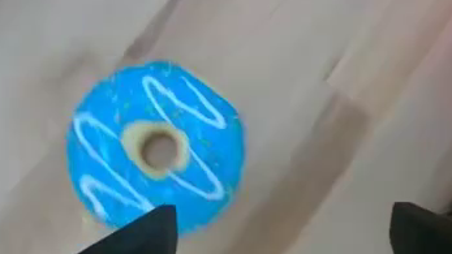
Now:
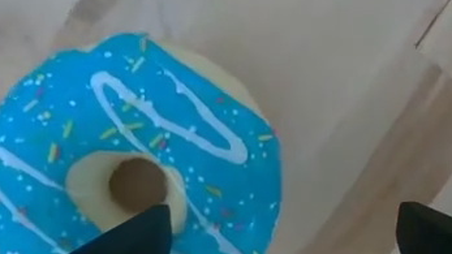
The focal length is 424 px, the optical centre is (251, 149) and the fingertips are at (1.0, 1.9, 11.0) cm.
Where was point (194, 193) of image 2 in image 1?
[195, 145]
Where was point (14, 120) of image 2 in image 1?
[98, 99]
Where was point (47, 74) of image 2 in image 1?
[117, 76]
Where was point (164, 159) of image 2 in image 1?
[178, 125]
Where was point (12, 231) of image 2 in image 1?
[87, 161]
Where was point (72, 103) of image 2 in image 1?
[131, 92]
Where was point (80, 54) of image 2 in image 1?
[135, 68]
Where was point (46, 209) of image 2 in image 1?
[108, 149]
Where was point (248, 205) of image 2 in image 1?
[225, 153]
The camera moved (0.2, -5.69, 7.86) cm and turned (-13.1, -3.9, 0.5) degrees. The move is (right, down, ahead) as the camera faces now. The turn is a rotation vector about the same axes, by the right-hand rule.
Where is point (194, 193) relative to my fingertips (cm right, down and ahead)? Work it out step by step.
Match in image 1: (195, 145)
Lens distortion: small
Without the rotation = (195, 145) rotated by (13.1, 3.9, -0.5) degrees = (223, 47)
Shift in y = 47 - 193 = -146 px
Pixels from centre = 47 - 149 = -102 px
Depth = (focal length * move down - pixels from centre * move ahead) / shift = (424 * (-5.69) - (-102) * 7.86) / (-146) = (-2412.56 - (-801.72)) / (-146) = -1610.84 / (-146) = 11.0 cm
Right of the camera = (x - centre x) * depth / focal length = (194 - 251) * 11.0 / 424 = -1.5 cm
Down from the camera = (y - centre y) * depth / focal length = (193 - 149) * 11.0 / 424 = 1.1 cm
From the fingertips = (right, down, depth) - fingertips = (-1.5, 1.1, 11.0) - (1.0, 1.9, 11.0) = (-2.5, -0.8, 0.0) cm
Between the fingers? maybe
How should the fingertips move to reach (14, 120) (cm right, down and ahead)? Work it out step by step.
Match in image 1: (98, 99)
Lens distortion: small
Without the rotation = (98, 99) rotated by (13.1, 3.9, -0.5) degrees = (122, 0)
Shift in y = 0 - 120 = -120 px
Pixels from centre = 0 - 149 = -149 px
Depth = (focal length * move down - pixels from centre * move ahead) / shift = (424 * (-5.69) - (-149) * 7.86) / (-120) = (-2412.56 - (-1171.14)) / (-120) = -1241.42 / (-120) = 10.3 cm
Right of the camera = (x - centre x) * depth / focal length = (14 - 251) * 10.3 / 424 = -5.8 cm
Down from the camera = (y - centre y) * depth / focal length = (120 - 149) * 10.3 / 424 = -0.7 cm
From the fingertips = (right, down, depth) - fingertips = (-5.8, -0.7, 10.3) - (1.0, 1.9, 11.0) = (-6.8, -2.6, -0.7) cm
Between the fingers? no
